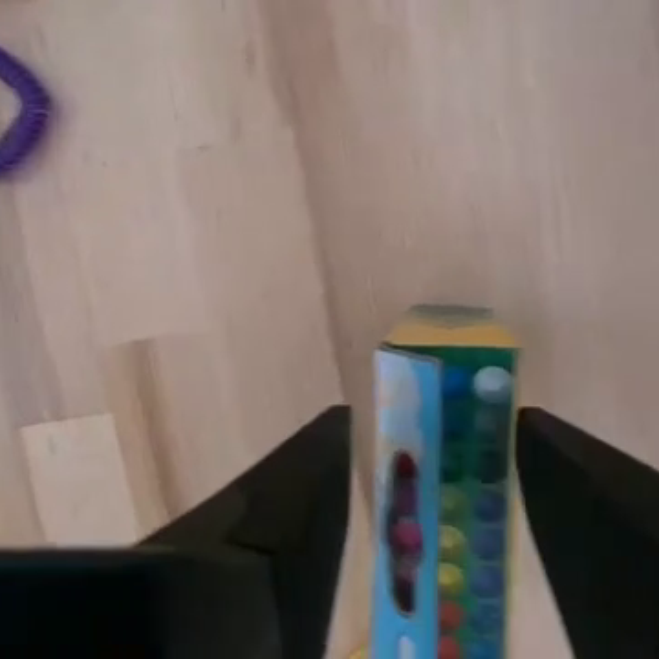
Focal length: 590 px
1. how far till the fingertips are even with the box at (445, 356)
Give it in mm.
Approximately 8 millimetres.
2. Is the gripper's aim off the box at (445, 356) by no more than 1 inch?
Yes
